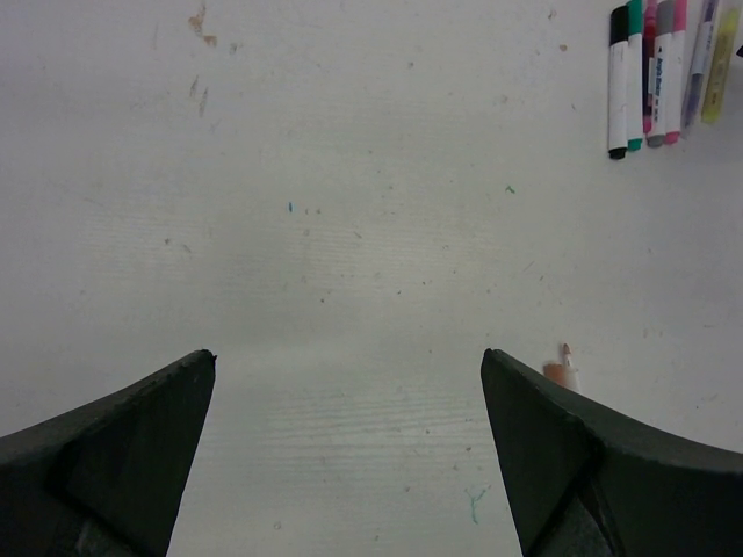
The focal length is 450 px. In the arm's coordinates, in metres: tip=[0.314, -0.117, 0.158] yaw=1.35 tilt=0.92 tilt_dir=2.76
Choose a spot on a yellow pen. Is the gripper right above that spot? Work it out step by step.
Yellow pen: pixel (715, 95)
Going straight down, the gripper lands at: (314, 334)
Gap right in the image ~ 0.337 m
Gap up in the image ~ 0.199 m
Image right, in the arm's axes = (cos(yaw), sin(yaw)) = (cos(1.35), sin(1.35)) = (0.219, 0.976)
Image up, in the arm's axes = (-sin(yaw), cos(yaw)) = (-0.976, 0.219)
Move = gap right * image right + gap up * image up = 0.337 * (0.219, 0.976) + 0.199 * (-0.976, 0.219) = (-0.120, 0.372) m
Goal = tip + move = (0.314, -0.117) + (-0.120, 0.372) = (0.194, 0.255) m
Length of the move = sqrt((-0.120)**2 + 0.372**2) = 0.391 m
Lined up (within 0.02 m)? 0.391 >= 0.02, so no
